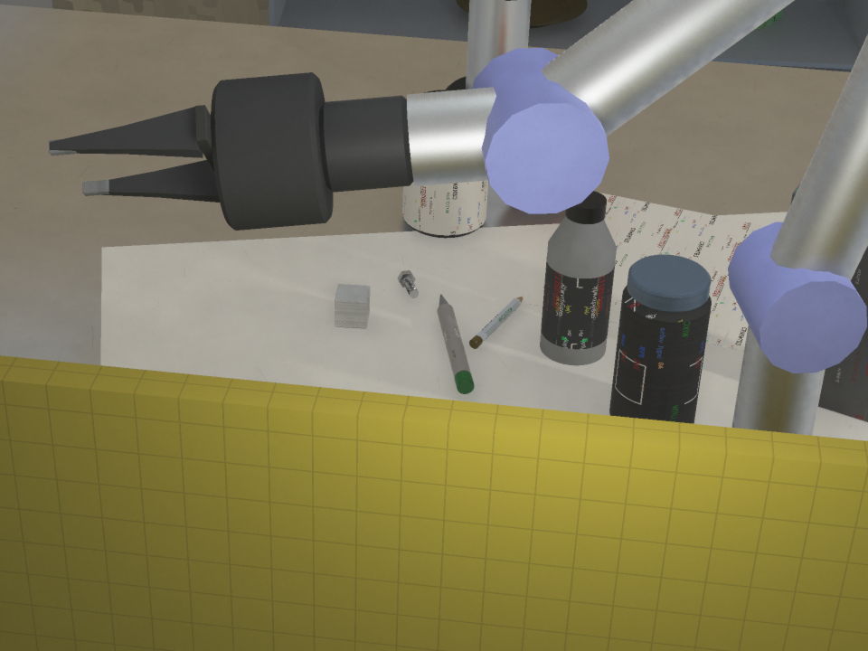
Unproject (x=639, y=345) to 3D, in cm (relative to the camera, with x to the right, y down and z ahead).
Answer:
(14.3, 1.4, 114.4)

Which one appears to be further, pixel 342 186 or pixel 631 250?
pixel 631 250

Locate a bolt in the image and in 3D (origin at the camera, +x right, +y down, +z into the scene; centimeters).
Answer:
(408,283), at (-2.1, -3.4, 134.4)

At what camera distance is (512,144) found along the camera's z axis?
878 millimetres

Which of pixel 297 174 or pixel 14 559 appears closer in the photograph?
pixel 14 559

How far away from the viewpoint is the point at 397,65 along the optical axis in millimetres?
1735

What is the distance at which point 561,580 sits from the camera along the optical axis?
2.596ft

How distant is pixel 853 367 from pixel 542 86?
43.1 centimetres

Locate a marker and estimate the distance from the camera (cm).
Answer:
(455, 347), 125.9 cm

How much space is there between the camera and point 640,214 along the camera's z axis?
1.48 m

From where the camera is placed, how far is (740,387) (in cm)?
106.5

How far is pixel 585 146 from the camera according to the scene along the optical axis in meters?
0.88

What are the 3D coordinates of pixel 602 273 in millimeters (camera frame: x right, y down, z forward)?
(126, -39, 1228)

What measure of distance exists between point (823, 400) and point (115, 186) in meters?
0.56

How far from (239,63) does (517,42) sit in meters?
0.33

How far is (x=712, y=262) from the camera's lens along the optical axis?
4.617ft

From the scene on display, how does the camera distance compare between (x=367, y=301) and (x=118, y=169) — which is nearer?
(x=367, y=301)

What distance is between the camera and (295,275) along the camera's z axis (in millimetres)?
1367

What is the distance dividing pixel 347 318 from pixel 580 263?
19.7cm
